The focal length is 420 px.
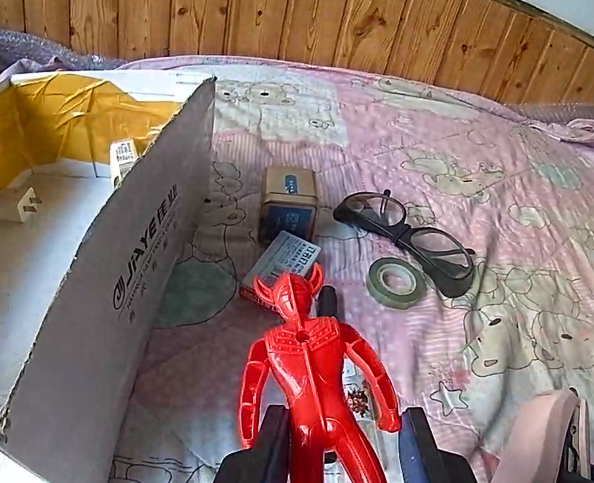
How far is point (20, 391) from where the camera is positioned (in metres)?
0.115

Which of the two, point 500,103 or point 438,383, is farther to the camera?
point 500,103

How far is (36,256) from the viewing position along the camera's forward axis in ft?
1.035

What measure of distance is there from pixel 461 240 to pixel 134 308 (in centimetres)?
31.4

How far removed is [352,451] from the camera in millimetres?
103

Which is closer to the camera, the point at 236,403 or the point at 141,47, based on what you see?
the point at 236,403

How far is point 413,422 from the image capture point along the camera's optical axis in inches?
3.95

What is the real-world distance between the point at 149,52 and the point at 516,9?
0.627 meters

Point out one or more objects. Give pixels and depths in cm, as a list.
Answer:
- open cardboard box (121,284): 21.2 cm
- small labelled packet (123,159): 33.9 cm
- white plug adapter (17,204): 33.5 cm
- wooden wall panel (345,13): 60.6 cm

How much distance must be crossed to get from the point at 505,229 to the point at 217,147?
1.116ft

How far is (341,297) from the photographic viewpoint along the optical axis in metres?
0.326

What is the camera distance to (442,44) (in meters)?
0.639

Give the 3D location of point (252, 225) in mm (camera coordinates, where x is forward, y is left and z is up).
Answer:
(375, 40, 15)

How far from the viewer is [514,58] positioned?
64.3 centimetres

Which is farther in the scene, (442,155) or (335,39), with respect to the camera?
(335,39)

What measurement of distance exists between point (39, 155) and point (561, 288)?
572 mm

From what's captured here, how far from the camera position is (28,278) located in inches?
11.74

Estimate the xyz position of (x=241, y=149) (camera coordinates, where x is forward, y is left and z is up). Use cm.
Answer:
(46.7, 6.4, 10.6)
